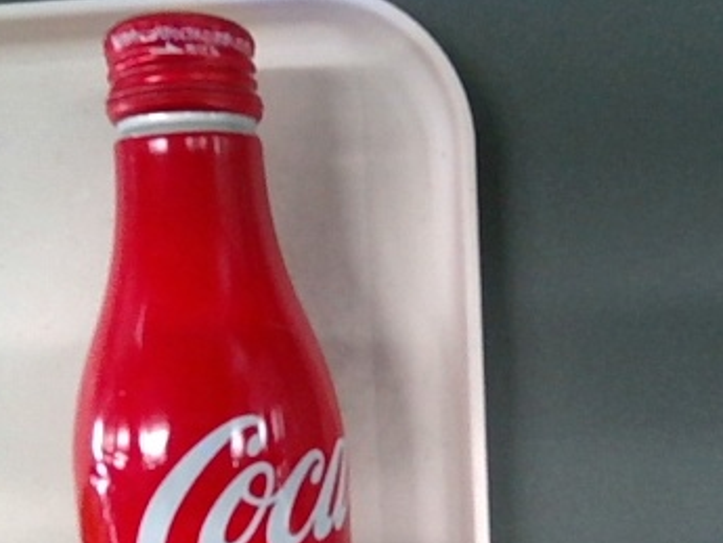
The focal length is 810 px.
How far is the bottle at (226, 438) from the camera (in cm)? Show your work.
True size ≈ 4.6 cm
Endpoints: (74, 448), (339, 431)
Size in the image = √((339 − 74)² + (448 − 431)²) = 266 px
Depth = focal length × true size ÷ size in the image = 810 × 4.6 ÷ 266 = 14.0 cm
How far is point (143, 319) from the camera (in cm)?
13.3
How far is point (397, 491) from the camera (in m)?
0.185
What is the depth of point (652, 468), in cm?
18.2
